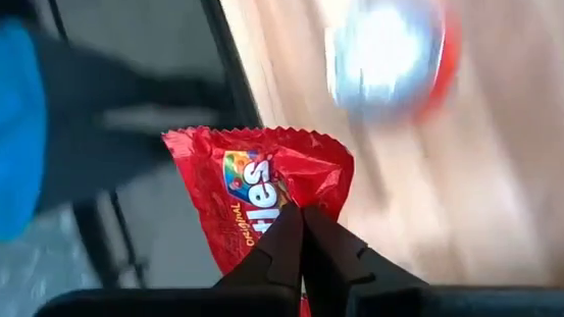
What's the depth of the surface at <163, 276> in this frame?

Approx. 162.3 centimeters

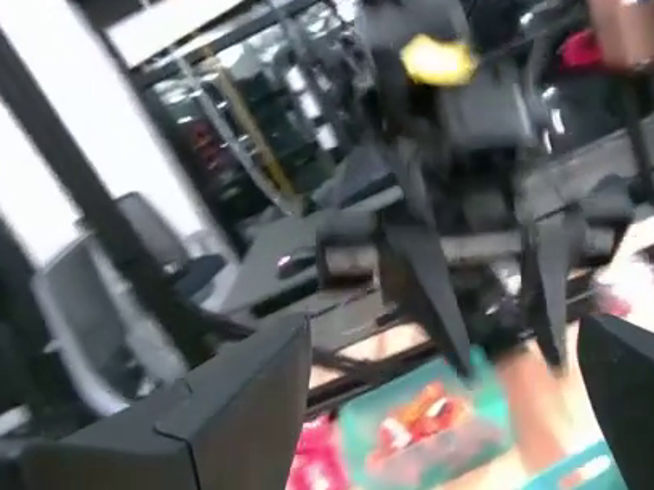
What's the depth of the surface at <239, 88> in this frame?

Approx. 359.4 centimeters

